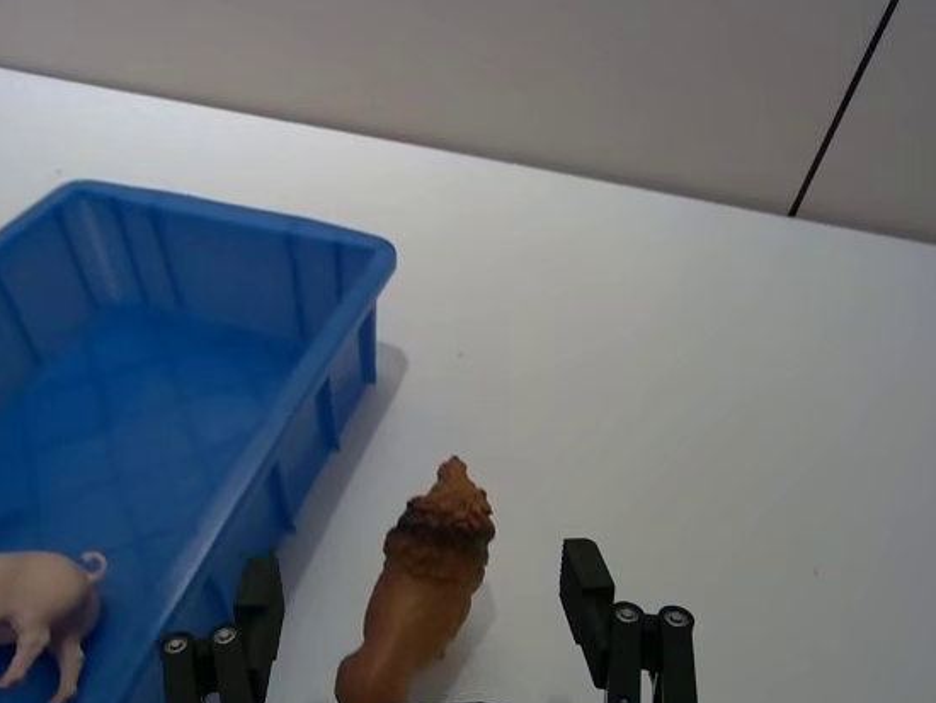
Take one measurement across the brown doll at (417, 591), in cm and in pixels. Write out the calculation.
Real size ≈ 3.0 cm
Edges: (378, 577), (469, 611)
Size in pixels = √((469 − 378)² + (611 − 577)²) = 97 px
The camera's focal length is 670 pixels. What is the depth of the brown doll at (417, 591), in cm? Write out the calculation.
Depth = focal length × real size ÷ size in pixels = 670 × 3.0 ÷ 97 = 20.7 cm
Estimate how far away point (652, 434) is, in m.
0.32
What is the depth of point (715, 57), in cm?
41.9
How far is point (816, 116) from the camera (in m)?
0.42
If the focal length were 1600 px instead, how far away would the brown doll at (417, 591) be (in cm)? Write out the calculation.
Depth = focal length × real size ÷ size in pixels = 1600 × 3.0 ÷ 97 = 49.5 cm
